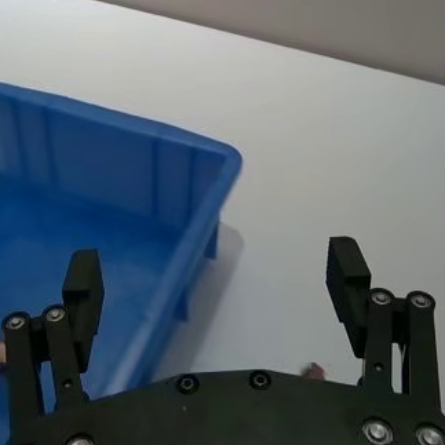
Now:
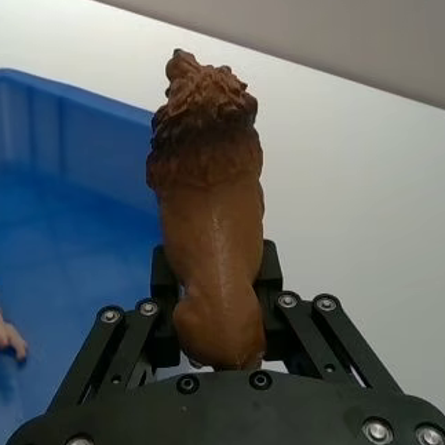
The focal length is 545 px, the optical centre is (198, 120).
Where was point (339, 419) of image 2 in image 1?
on the gripper
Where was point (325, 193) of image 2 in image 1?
[326, 185]
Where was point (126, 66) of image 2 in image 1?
[119, 65]
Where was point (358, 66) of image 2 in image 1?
[358, 48]
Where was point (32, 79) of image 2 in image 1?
[15, 91]
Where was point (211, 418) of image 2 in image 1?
on the gripper
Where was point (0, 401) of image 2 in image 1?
out of view
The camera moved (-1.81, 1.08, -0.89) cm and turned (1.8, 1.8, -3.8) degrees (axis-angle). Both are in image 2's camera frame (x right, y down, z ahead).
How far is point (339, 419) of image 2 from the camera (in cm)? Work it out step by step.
Match in image 1: it moves with the camera, so can't triangulate
Depth by eye ≈ 10.0 cm
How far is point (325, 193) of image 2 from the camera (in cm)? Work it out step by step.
Match in image 1: (326, 185)
Lens distortion: small
With the camera's turn undone = (326, 185) rotated by (-1.8, -1.8, 3.8) degrees = (303, 210)
Parallax in x = 303 − 325 = -22 px
Pixels from centre = 303 − 198 = 105 px
Depth = (focal length × move right − pixels from centre × move ahead) / parallax = (545 × (-1.81) − 105 × (-0.89)) / (-22) = (-986.45 − (-93.45)) / (-22) = -893 / (-22) = 40.6 cm
